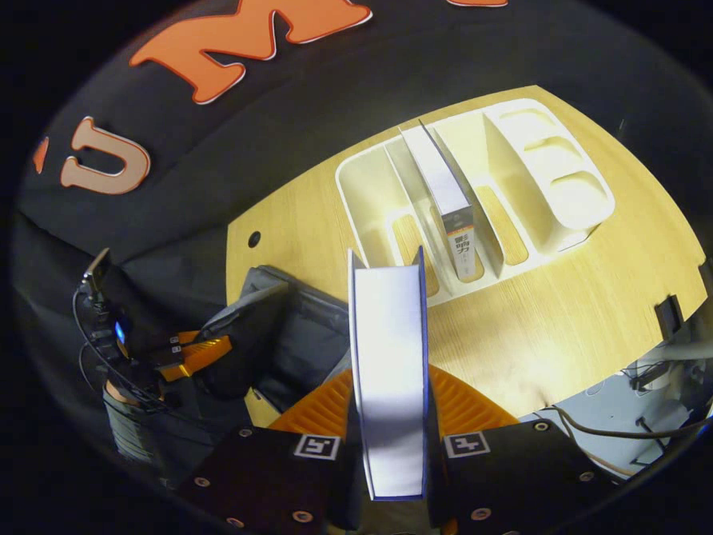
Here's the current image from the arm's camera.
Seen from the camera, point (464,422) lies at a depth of 2.9 inches.
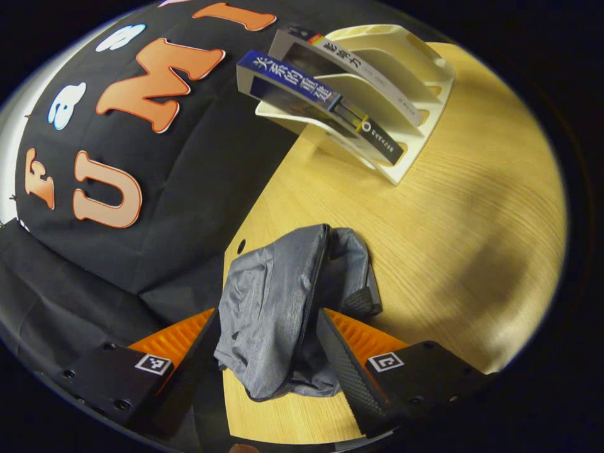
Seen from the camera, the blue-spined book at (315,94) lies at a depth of 7.0 inches.
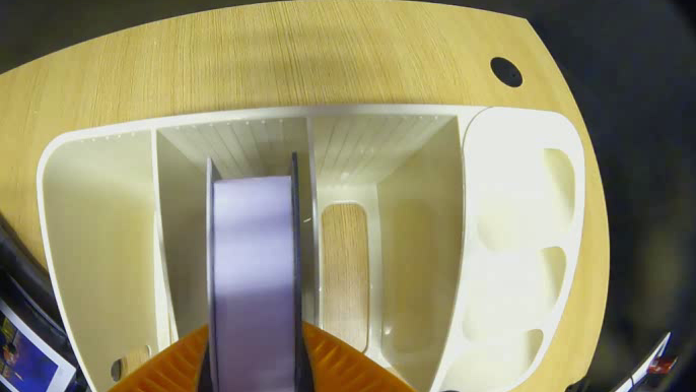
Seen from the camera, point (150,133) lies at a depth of 5.9 inches.
